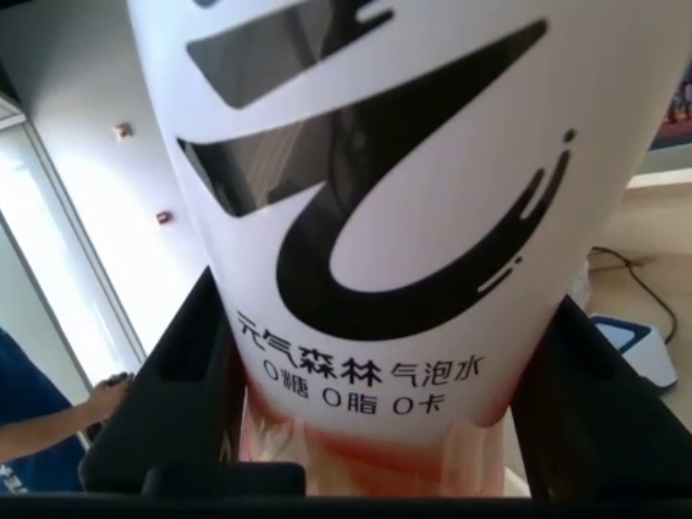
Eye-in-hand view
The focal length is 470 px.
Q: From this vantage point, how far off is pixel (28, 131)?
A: 287.9 centimetres
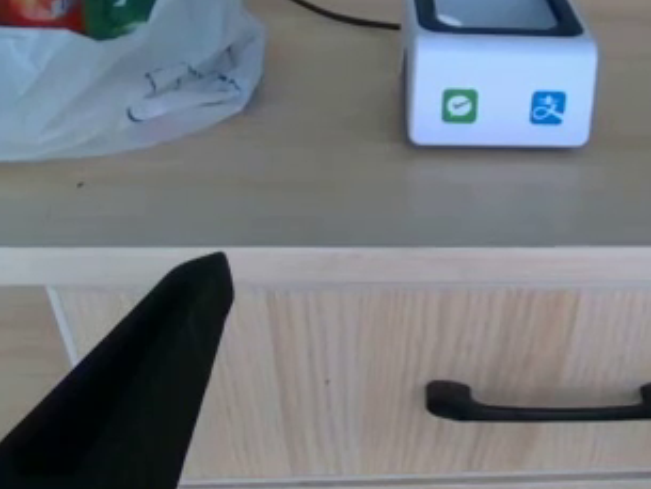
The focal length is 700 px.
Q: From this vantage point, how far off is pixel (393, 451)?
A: 35.0 centimetres
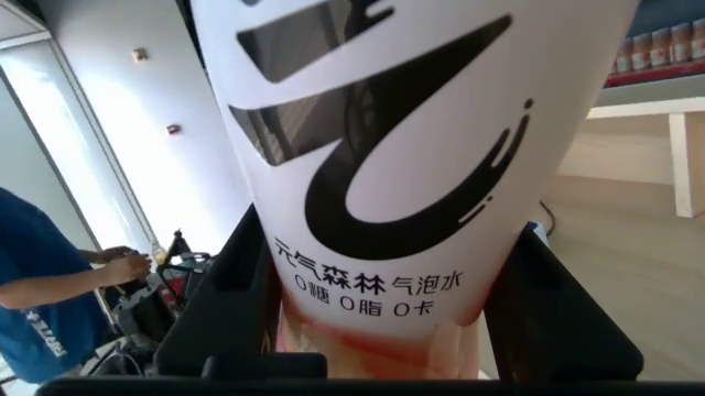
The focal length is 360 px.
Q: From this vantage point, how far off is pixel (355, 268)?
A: 6.8 centimetres
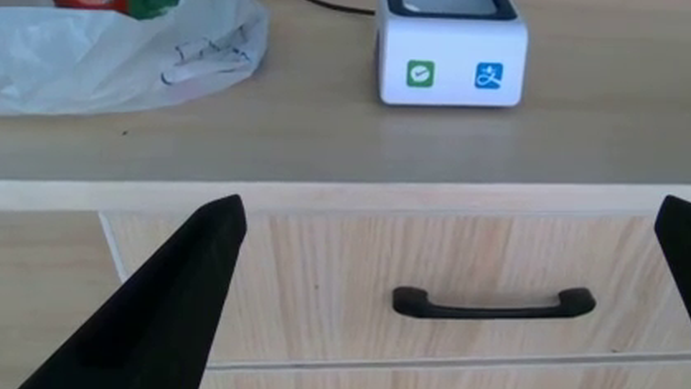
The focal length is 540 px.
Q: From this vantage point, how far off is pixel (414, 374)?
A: 37.1 centimetres
